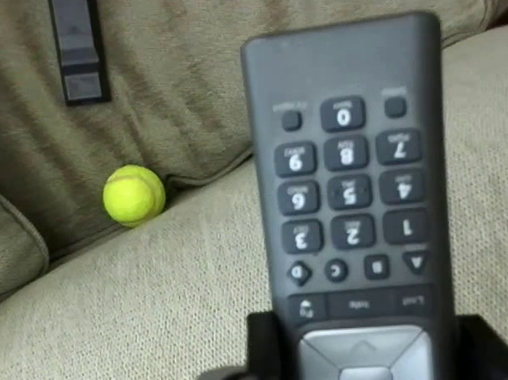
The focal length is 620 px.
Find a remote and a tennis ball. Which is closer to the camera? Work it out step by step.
Remote: pixel (348, 177), depth ≈ 14.6 cm
Tennis ball: pixel (133, 195), depth ≈ 61.9 cm
Comparison: 14.6 < 61.9
Answer: remote
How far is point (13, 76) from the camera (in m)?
0.625
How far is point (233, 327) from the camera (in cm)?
41.1
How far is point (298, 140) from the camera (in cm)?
14.9
